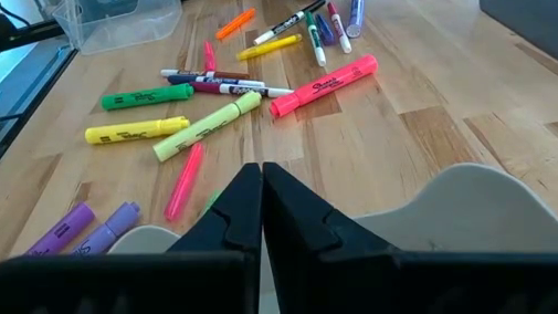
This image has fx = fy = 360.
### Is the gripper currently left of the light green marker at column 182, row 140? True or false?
False.

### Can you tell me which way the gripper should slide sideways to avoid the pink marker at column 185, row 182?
right

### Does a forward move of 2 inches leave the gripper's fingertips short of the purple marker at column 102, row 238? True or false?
True.

